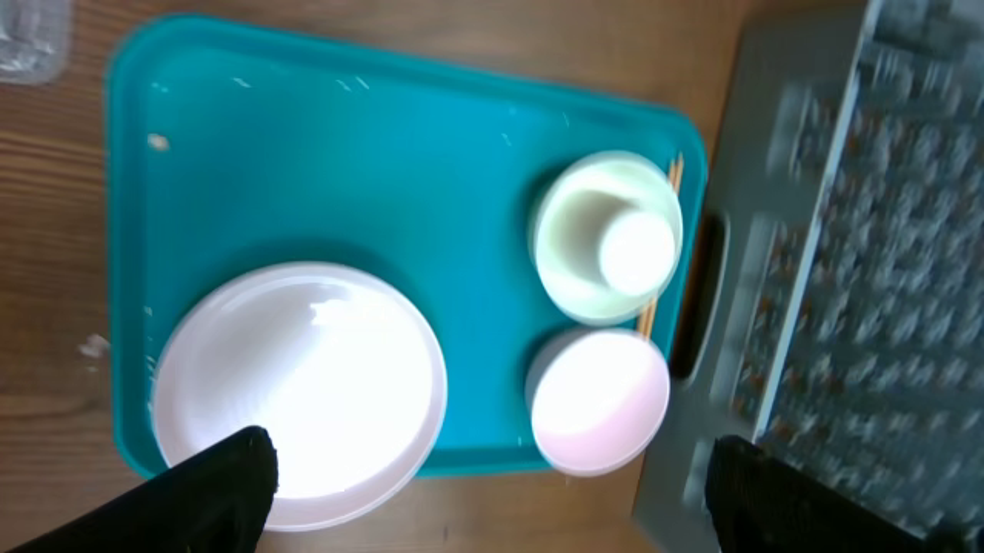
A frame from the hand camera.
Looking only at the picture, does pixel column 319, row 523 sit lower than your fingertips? yes
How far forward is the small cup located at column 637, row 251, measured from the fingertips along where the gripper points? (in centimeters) 22 centimeters
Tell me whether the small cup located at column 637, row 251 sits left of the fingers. no
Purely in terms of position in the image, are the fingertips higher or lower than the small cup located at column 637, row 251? lower
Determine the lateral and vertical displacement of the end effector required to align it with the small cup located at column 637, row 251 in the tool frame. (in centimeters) 9 centimeters right, then 5 centimeters down
